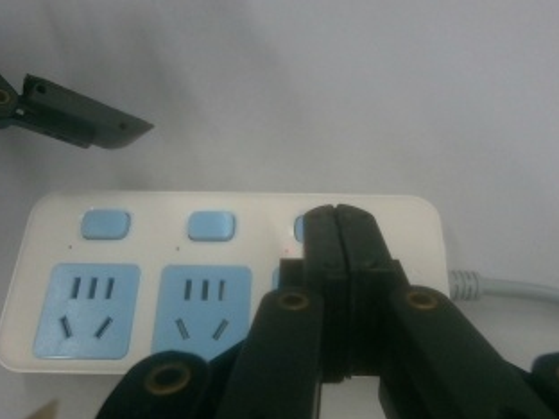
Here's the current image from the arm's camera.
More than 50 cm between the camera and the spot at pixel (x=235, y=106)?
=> No.
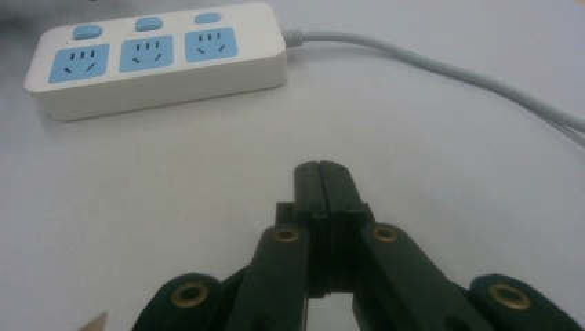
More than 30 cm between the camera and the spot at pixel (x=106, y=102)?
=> No.
